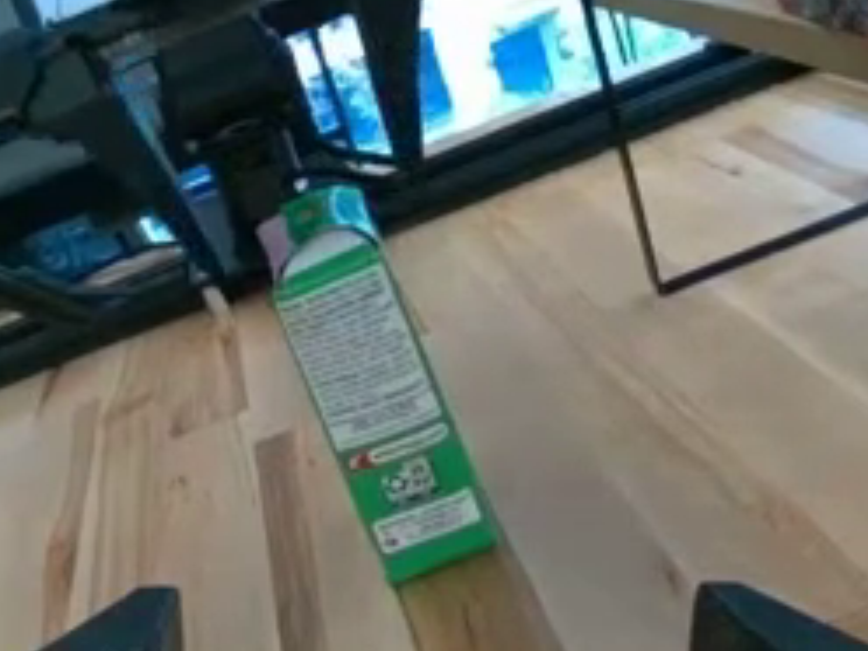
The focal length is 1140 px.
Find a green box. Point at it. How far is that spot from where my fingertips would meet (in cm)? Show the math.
Where the fingertips would meet: at (454, 628), depth ~ 10.9 cm
Green box: at (372, 383), depth ~ 36.6 cm
Ahead = object depth - fingertip depth = 36.6 - 10.9 = 25.7 cm
Right of the fingertips ~ -0.1 cm
Down from the fingertips ~ -3.5 cm
Distance = sqrt(ahead**2 + right**2 + down**2) = sqrt(25.7**2 + (-0.1)**2 + (-3.5)**2) = 25.9 cm
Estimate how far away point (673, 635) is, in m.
0.336
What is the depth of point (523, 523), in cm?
41.2
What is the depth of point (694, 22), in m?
0.374
